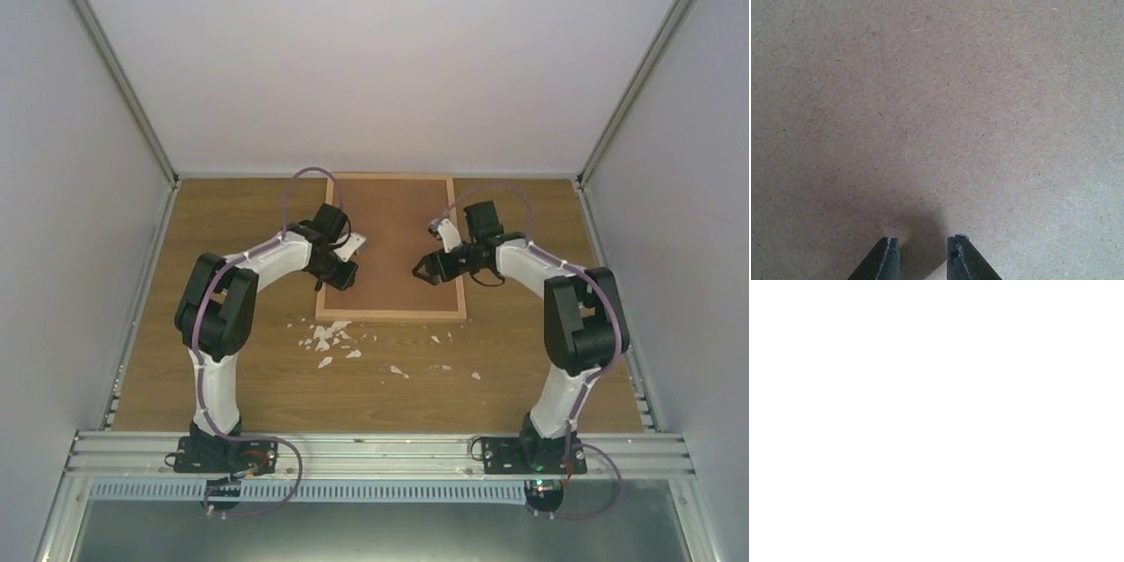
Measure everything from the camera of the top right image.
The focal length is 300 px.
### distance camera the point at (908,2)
approximately 9 cm

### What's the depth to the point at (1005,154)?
approximately 11 cm

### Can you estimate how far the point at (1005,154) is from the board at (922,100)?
approximately 3 cm

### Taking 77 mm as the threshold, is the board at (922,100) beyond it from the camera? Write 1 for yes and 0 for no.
1

